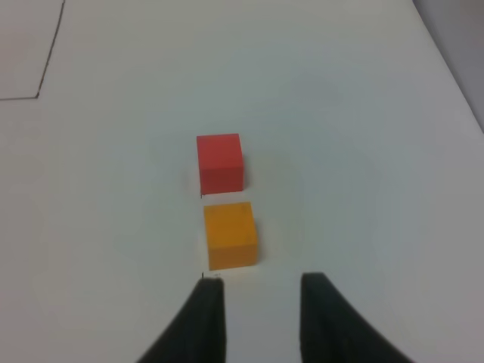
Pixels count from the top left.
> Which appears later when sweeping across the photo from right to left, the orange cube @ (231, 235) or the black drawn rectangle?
the black drawn rectangle
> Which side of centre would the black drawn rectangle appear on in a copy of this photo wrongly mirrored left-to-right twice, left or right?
left
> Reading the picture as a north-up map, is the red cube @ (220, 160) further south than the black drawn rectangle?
yes
